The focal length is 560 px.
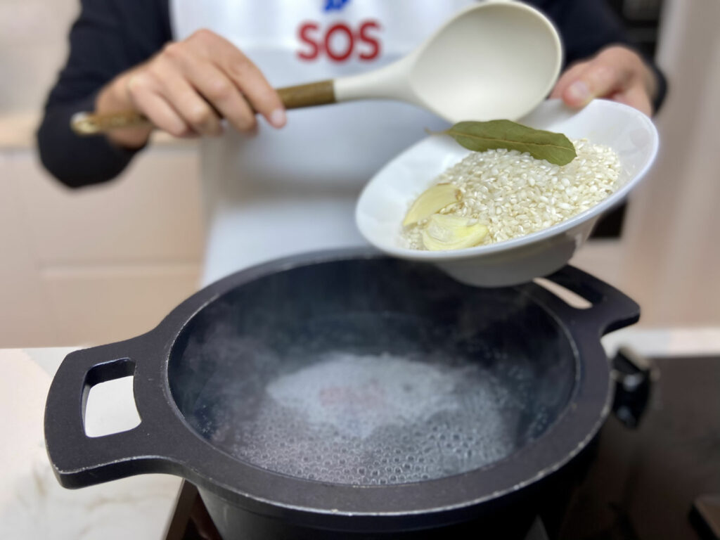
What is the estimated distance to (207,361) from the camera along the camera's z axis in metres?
0.43

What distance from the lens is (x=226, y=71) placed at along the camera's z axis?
51cm

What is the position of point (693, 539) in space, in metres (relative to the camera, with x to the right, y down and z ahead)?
(0.28, 0.22, 0.46)

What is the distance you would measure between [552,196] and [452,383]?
20cm

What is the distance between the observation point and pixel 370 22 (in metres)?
0.75

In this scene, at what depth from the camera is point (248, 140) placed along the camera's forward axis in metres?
0.80

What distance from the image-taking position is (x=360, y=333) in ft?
1.78

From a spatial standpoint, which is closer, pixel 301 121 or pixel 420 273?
pixel 420 273

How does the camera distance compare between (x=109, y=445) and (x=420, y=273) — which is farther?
(x=420, y=273)

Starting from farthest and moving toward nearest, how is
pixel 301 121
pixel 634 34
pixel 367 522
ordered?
pixel 634 34 → pixel 301 121 → pixel 367 522

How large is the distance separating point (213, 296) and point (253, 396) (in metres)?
0.10

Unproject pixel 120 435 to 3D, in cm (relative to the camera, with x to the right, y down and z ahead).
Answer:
(-12, 9, 29)

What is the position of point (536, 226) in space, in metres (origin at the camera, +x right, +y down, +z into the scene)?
(0.12, -0.03, 0.37)

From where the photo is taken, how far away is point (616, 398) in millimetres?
623

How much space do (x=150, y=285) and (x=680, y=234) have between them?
4.31 ft

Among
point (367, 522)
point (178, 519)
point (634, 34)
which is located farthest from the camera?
point (634, 34)

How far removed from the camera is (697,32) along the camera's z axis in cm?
128

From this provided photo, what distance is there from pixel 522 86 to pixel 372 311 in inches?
9.7

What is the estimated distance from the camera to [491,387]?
0.49m

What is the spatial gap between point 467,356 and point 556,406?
14 centimetres

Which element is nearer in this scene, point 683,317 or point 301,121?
point 301,121

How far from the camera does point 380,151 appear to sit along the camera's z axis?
0.81 meters

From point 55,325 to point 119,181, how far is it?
41.1 inches
